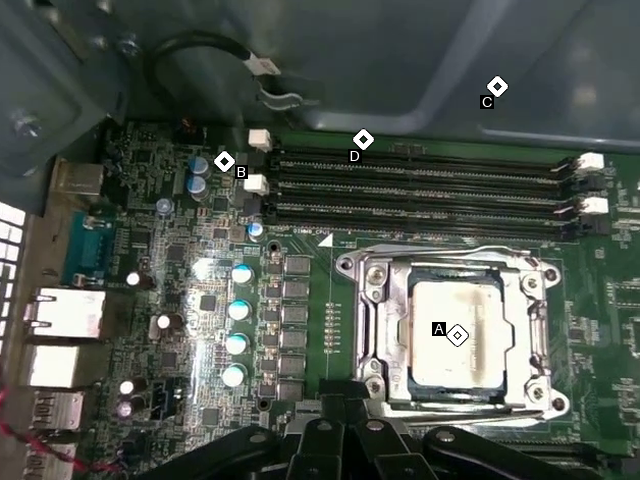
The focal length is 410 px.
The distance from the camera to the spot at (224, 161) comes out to 189 mm.
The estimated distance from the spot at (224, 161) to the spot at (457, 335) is 130 mm.
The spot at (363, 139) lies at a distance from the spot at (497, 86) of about 62 mm.
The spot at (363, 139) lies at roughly 194 mm from the camera.
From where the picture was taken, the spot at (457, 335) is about 171 mm away.
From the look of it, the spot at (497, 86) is 156 mm from the camera.
